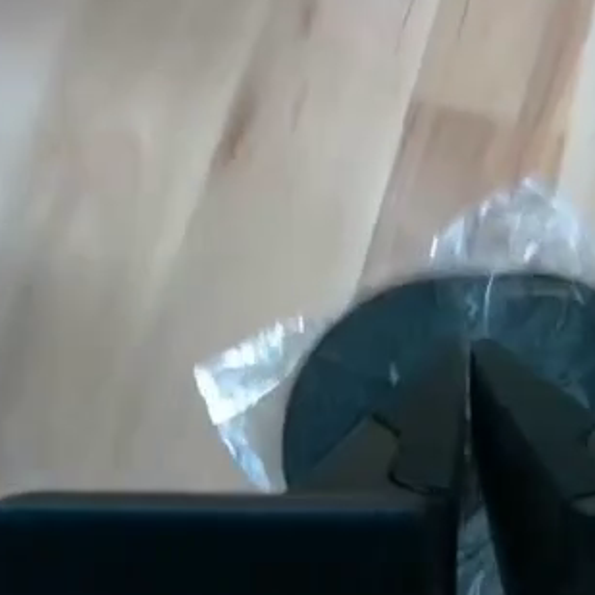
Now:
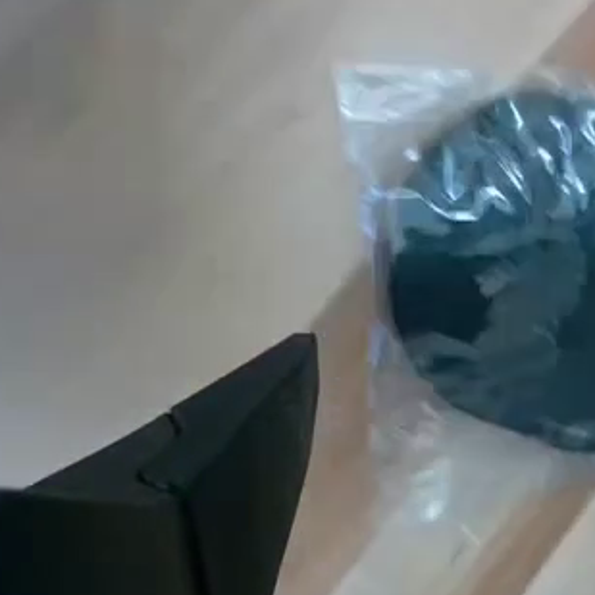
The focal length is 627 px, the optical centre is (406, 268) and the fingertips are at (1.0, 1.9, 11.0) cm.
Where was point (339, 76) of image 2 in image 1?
[195, 385]
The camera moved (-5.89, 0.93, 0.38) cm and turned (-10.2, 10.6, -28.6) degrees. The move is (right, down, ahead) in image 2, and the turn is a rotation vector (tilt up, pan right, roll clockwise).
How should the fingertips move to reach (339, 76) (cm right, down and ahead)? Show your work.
Same point in image 1: (195, 385)
Lens distortion: small
Corrected for the turn = (195, 385) rotated by (10.2, -10.6, 28.6) degrees = (55, 127)
Parallax in x = 55 - 339 = -284 px
Pixels from centre = 55 - 406 = -351 px
Depth = (focal length * move right - pixels from centre * move ahead) / parallax = (627 * (-5.89) - (-351) * 0.38) / (-284) = (-3693.03 - (-133.38)) / (-284) = -3559.65 / (-284) = 12.5 cm
Right of the camera = (x - centre x) * depth / focal length = (339 - 406) * 12.5 / 627 = -1.3 cm
Down from the camera = (y - centre y) * depth / focal length = (76 - 268) * 12.5 / 627 = -3.8 cm
From the fingertips = (right, down, depth) - fingertips = (-1.3, -3.8, 12.5) - (1.0, 1.9, 11.0) = (-2.3, -5.7, 1.5) cm
Between the fingers? no
